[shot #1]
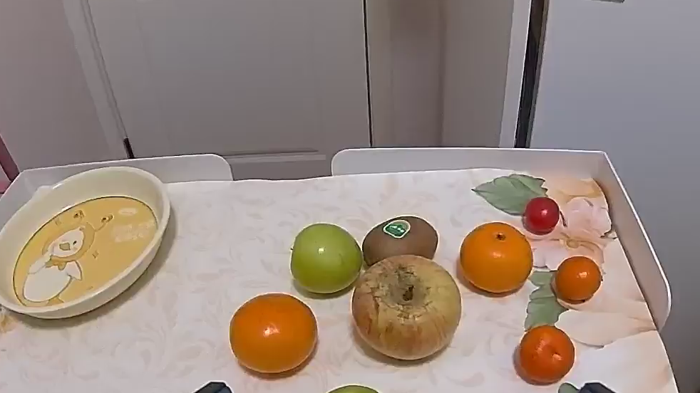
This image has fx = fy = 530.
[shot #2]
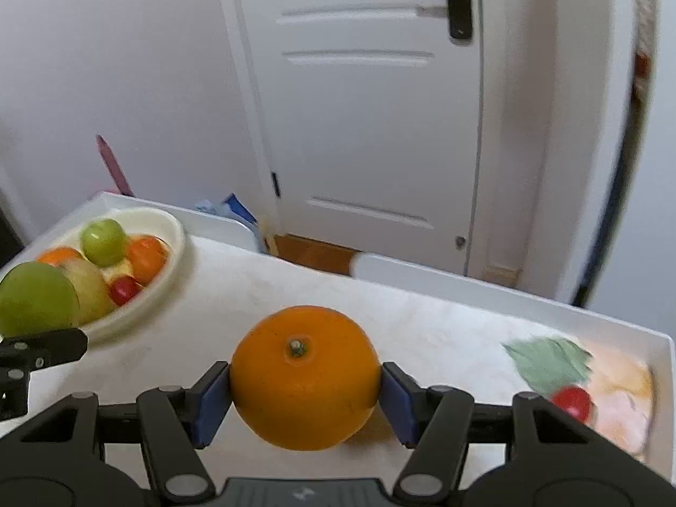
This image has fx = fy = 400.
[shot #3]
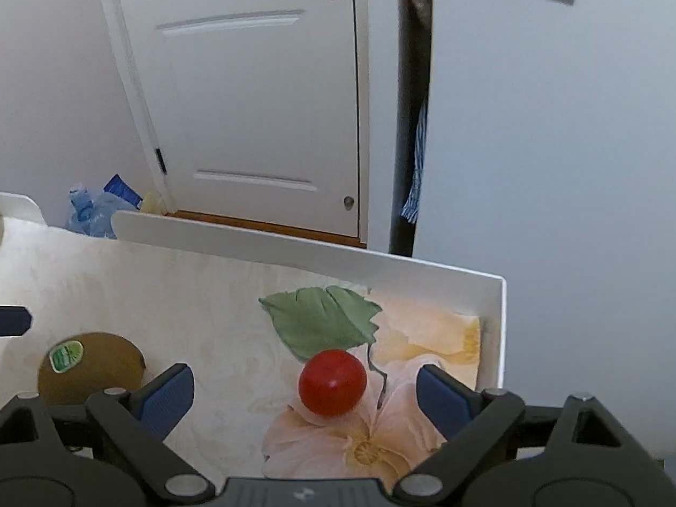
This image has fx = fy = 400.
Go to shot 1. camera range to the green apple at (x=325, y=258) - 16 in
